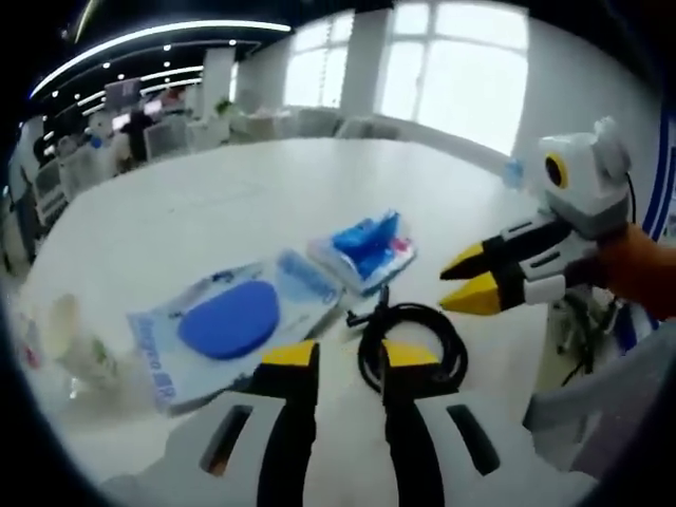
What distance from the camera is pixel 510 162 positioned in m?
1.03

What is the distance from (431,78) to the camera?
1799 mm

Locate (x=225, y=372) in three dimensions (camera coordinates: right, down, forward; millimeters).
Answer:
(-98, 101, 142)

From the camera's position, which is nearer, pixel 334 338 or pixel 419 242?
pixel 334 338

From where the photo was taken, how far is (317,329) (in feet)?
0.67

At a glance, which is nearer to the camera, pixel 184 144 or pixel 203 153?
pixel 203 153

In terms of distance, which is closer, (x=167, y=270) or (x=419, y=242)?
(x=167, y=270)

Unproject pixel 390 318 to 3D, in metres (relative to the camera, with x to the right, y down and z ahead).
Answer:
(0.044, 0.071, 0.217)

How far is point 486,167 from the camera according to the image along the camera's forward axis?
178.9 cm

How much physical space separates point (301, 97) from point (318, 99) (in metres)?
0.50

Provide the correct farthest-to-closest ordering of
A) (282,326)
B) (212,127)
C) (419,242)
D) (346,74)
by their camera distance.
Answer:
(346,74)
(212,127)
(419,242)
(282,326)

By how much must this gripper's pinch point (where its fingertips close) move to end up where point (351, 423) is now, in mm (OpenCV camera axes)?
(6, 83, 8)

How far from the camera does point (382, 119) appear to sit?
244.0 centimetres

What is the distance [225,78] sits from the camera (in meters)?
3.50

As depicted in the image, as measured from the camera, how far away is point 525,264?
4.76 inches

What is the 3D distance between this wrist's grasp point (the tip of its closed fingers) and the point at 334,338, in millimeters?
82

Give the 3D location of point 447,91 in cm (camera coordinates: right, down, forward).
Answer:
(106.0, -164.5, 175.6)

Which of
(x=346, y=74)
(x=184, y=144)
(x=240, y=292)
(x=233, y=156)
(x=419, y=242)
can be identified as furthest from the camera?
(x=346, y=74)

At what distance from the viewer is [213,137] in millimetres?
2232

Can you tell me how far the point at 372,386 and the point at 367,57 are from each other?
3.31 m

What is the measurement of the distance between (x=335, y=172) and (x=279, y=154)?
0.28m

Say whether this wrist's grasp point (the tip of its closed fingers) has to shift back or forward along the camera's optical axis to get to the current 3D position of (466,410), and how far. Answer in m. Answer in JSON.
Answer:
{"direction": "back", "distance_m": 0.074}

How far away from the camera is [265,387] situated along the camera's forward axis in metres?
0.07

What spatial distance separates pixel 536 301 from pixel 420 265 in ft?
0.66

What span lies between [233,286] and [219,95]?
5.69 meters

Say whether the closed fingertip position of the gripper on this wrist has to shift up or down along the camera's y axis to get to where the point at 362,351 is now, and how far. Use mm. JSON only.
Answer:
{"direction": "down", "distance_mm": 42}

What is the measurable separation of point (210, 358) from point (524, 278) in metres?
0.25
